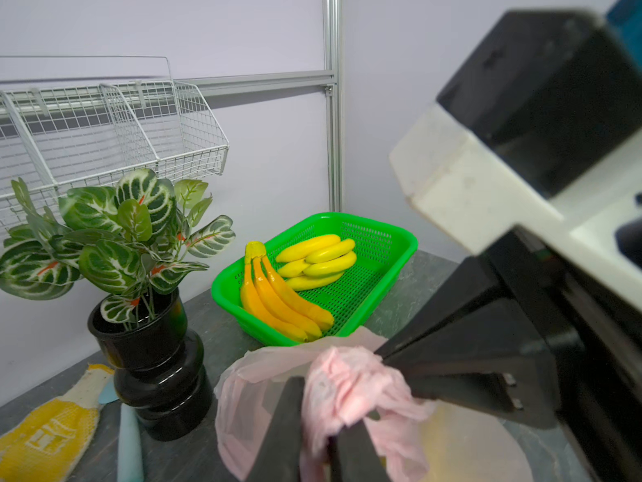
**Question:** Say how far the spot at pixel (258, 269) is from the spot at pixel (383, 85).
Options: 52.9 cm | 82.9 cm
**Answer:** 52.9 cm

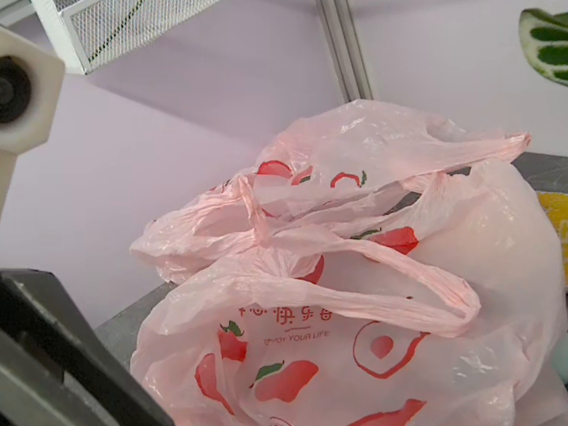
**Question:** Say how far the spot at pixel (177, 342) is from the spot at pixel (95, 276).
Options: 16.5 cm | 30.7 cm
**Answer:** 30.7 cm

